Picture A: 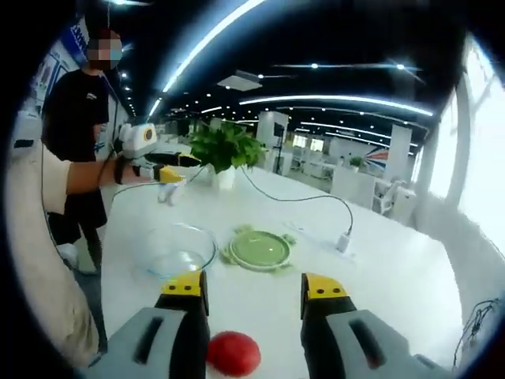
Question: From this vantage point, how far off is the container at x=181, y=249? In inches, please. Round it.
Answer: 14 inches.

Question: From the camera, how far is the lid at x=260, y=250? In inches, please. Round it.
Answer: 16 inches.

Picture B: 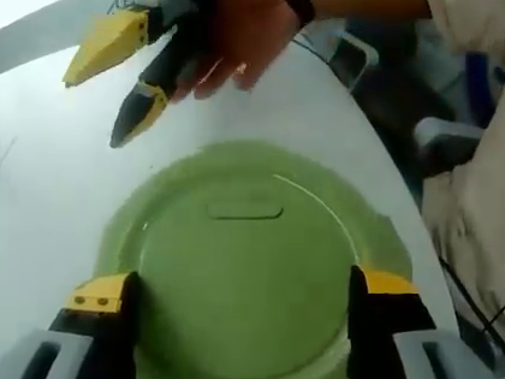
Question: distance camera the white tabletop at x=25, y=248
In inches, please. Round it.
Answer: 7 inches.

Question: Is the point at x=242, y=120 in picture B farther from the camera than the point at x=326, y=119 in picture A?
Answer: Nope.

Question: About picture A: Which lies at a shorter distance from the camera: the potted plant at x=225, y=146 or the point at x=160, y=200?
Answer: The point at x=160, y=200.

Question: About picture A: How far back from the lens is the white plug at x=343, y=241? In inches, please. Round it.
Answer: 17 inches.

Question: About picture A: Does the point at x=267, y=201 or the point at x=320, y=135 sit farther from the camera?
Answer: The point at x=320, y=135.

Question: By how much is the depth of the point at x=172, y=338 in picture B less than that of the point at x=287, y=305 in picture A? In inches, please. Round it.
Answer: 6 inches.

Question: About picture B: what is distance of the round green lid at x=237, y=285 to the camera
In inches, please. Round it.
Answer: 5 inches.

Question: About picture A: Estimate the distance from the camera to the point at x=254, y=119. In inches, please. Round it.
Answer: 203 inches.

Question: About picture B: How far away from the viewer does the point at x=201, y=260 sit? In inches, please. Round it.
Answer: 5 inches.

